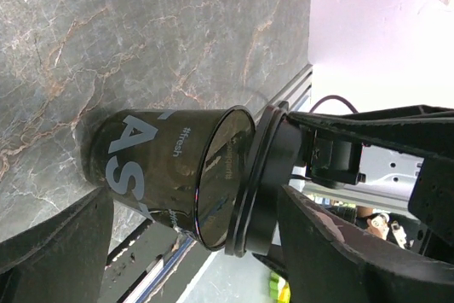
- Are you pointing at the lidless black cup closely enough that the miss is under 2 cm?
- no
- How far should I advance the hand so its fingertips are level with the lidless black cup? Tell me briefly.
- Roughly 4.4 cm.
